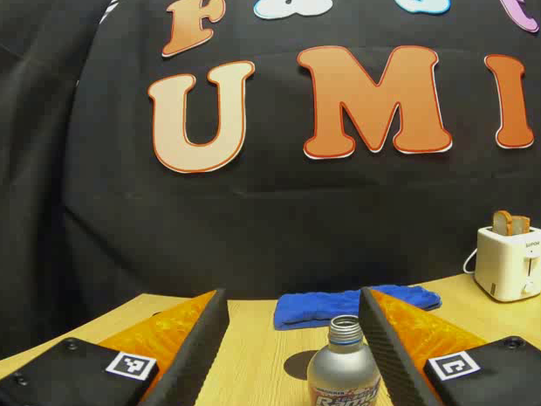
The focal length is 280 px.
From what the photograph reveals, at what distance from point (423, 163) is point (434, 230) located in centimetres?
18.9

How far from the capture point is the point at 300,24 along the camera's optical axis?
61.1 cm

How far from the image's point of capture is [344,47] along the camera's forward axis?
0.579m

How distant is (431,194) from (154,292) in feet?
2.535

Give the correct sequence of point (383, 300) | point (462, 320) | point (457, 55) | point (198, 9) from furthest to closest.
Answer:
point (198, 9)
point (457, 55)
point (462, 320)
point (383, 300)

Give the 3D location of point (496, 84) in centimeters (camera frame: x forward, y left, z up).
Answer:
(51.4, -62.3, 35.5)

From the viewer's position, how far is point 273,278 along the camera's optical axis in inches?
25.50

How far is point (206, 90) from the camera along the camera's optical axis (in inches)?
25.68

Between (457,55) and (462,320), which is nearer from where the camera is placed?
(462,320)

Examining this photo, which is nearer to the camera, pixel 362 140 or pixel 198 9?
pixel 362 140

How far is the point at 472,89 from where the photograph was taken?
53.7 centimetres

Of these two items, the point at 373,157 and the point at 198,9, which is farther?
the point at 198,9

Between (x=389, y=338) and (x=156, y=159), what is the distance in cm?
68.9

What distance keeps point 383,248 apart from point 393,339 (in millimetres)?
568

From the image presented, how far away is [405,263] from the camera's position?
61.4cm

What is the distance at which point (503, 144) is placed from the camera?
0.514 meters

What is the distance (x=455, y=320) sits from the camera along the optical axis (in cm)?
40.2

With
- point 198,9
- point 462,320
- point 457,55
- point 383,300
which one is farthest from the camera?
point 198,9

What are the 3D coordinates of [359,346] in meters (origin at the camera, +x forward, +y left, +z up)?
(0.198, -0.071, -0.139)

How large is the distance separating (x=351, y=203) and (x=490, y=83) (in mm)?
565

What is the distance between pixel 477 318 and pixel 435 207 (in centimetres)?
32.0

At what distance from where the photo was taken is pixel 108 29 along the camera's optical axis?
29.27 inches

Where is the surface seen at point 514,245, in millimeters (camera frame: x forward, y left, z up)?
(387, -473, -114)
